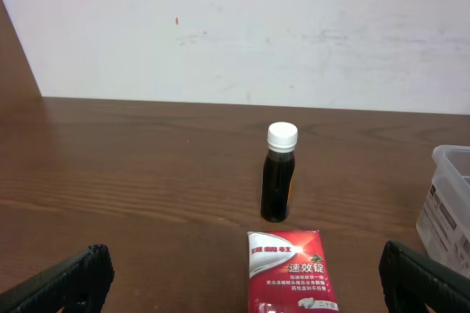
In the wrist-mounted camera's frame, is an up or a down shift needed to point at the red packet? down
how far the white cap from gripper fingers 7.9in
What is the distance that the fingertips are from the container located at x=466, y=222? 9.0in
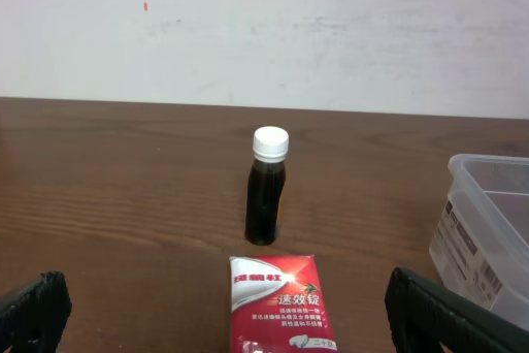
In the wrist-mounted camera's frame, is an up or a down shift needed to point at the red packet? down
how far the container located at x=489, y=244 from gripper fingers 9.0in
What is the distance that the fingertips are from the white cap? 7.9in
